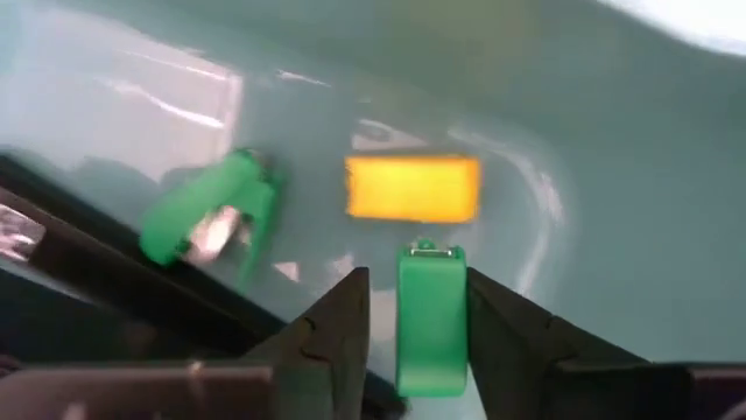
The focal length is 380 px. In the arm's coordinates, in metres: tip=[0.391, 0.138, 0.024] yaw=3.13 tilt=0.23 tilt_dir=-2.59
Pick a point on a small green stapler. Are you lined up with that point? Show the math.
Small green stapler: at (430, 315)
Where the gripper would land: (410, 280)
Gap right in the picture ≈ -0.001 m
Gap up in the picture ≈ -0.001 m
Picture right, in the arm's axes = (cos(yaw), sin(yaw)) = (cos(3.13), sin(3.13)) = (-1.000, 0.012)
Picture up, in the arm's axes = (-sin(yaw), cos(yaw)) = (-0.012, -1.000)
Move = gap right * picture right + gap up * picture up = -0.001 * (-1.000, 0.012) + (-0.001) * (-0.012, -1.000) = (0.001, 0.001) m
New position = tip + move = (0.391, 0.138) + (0.001, 0.001) = (0.392, 0.139) m
Length of the move = sqrt(0.001^2 + 0.001^2) = 0.001 m
Lined up (within 0.02 m)? 0.001 < 0.02, so yes
